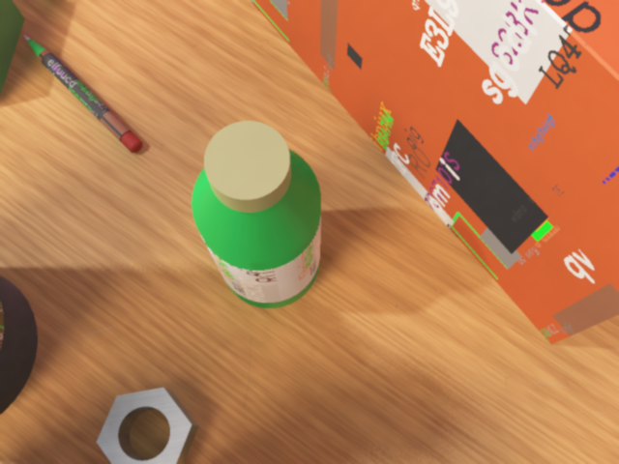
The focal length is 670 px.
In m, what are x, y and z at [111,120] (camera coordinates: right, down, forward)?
(-0.110, -0.062, 0.375)

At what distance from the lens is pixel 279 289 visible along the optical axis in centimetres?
31.2

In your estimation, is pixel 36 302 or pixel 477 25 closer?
pixel 477 25

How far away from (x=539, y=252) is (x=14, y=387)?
25.6 cm

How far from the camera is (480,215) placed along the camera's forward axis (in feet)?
1.045

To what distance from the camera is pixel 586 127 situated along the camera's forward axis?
21.1 centimetres

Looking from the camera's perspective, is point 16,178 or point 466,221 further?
point 16,178

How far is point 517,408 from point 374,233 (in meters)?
0.114

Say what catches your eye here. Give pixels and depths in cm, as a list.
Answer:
- nut [128, 415]: 31.7 cm
- bottle [259, 215]: 24.6 cm

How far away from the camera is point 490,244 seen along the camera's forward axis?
12.94 inches

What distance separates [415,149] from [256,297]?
107 mm

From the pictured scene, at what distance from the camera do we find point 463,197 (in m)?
0.322

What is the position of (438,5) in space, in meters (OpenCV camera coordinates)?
(0.046, -0.081, 0.239)

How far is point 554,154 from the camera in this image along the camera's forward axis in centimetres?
23.5

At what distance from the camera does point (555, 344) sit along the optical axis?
0.343 m

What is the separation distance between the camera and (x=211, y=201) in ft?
0.829

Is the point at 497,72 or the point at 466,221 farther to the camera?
the point at 466,221

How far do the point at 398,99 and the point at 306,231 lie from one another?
0.091 m
